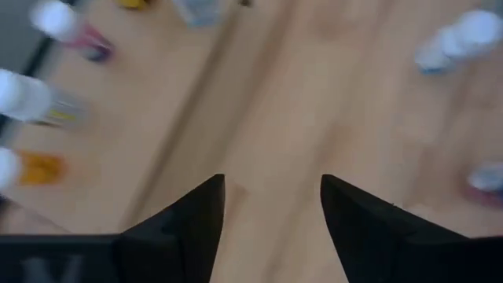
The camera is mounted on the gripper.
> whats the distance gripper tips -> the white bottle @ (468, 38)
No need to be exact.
32 cm
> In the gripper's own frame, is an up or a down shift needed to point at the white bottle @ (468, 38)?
up
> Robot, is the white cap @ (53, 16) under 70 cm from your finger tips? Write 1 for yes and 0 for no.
1
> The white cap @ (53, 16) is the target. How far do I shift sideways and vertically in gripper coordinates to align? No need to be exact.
23 cm left / 9 cm up
